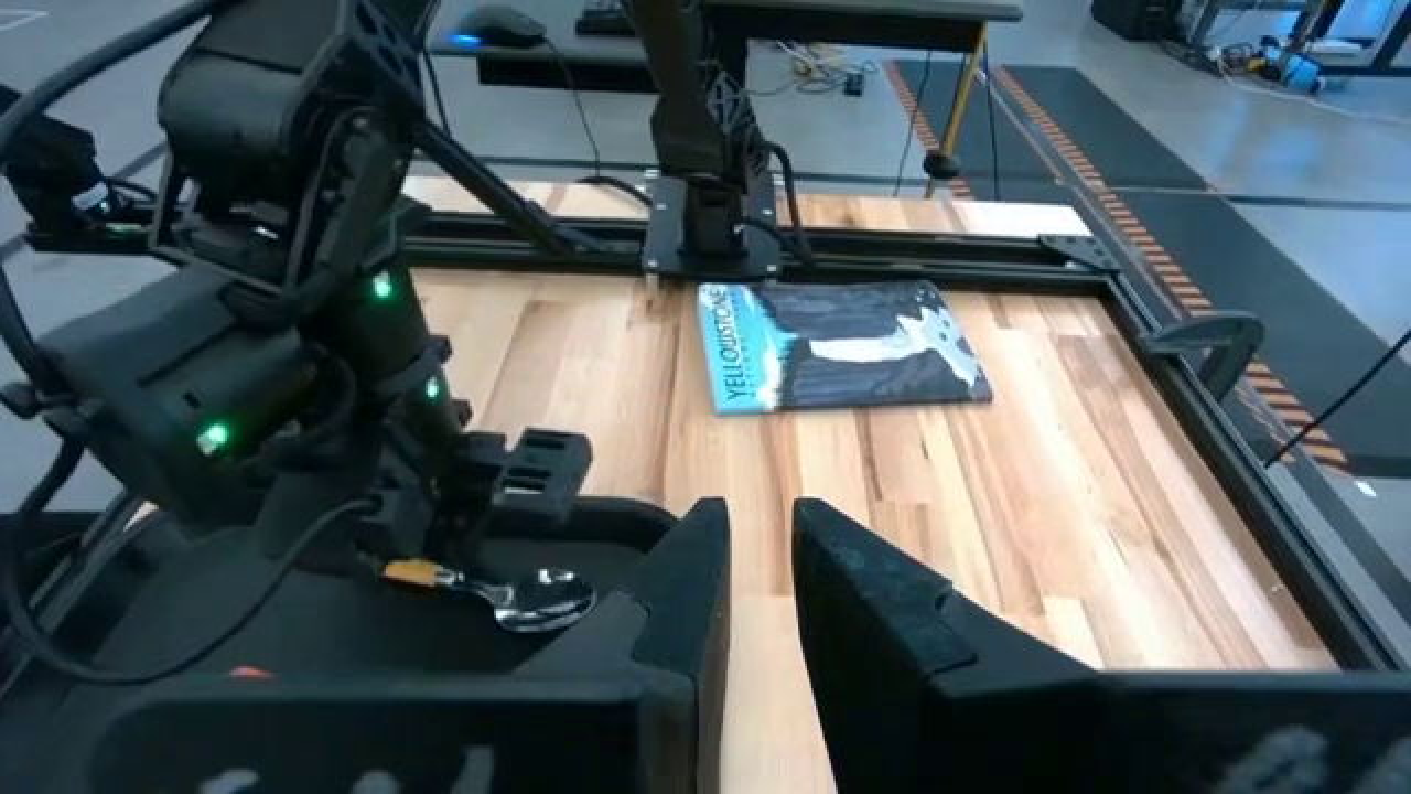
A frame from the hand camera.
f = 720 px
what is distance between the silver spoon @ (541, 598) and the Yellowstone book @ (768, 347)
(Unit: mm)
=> 280 mm
